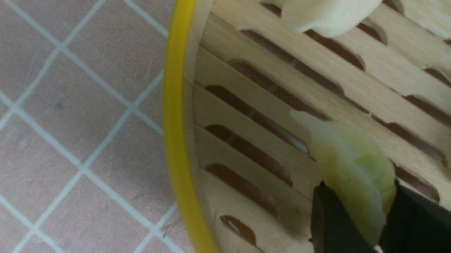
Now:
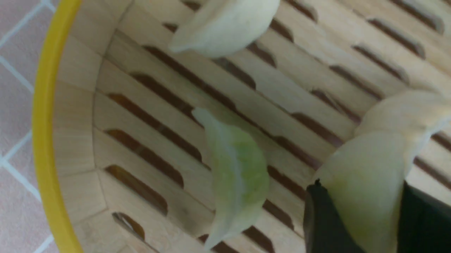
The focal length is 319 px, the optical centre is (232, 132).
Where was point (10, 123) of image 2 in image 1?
[86, 126]
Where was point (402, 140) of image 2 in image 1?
out of view
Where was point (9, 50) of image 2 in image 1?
[76, 48]
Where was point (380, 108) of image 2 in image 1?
out of view
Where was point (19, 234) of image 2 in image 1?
[107, 239]
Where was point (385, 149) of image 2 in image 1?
out of view
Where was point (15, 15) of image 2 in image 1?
[78, 10]
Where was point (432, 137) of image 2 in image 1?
out of view
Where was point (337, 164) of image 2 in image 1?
out of view
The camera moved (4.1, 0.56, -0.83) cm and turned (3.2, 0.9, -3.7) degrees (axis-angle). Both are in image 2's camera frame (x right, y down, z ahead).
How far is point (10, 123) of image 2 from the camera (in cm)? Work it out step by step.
Same point in image 1: (86, 126)
Lens distortion: small
With the camera's turn undone = (86, 126) rotated by (-3.2, -0.9, 3.7) degrees = (80, 134)
Disparity in x = 80 - 10 = 70 px
Pixels from centre = 80 - 232 = -152 px
Depth = (focal length × move right - pixels from centre × move ahead) / disparity = (319 × 4.1 - (-152) × (-0.83)) / 70 = (1307.9 - 126.16) / 70 = 1181.74 / 70 = 16.9 cm
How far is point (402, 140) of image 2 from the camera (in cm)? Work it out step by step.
Same point in image 1: out of view, so can't triangulate
Depth by eye ≈ 11.7 cm
